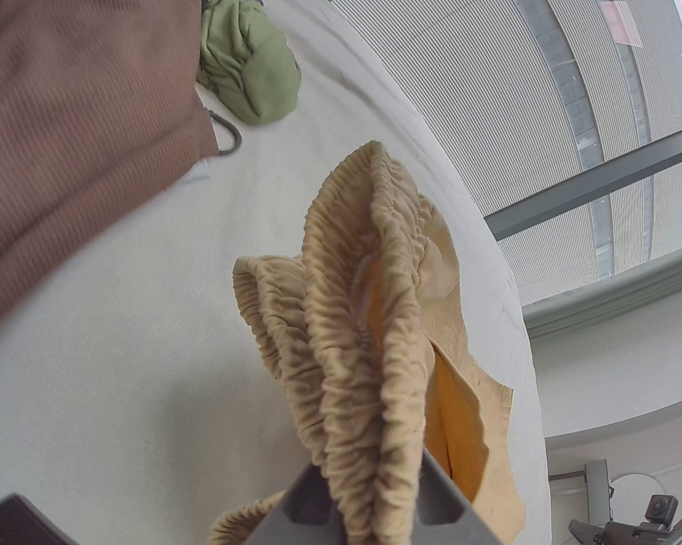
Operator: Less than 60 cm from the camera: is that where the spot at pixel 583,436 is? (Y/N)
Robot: N
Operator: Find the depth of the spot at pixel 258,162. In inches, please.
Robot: 7.1
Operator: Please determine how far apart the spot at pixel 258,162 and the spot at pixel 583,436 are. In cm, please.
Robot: 247.1
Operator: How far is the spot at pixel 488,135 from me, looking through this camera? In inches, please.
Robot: 40.7
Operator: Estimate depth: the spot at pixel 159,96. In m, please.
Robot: 0.102
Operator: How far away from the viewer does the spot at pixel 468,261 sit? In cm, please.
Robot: 51.9
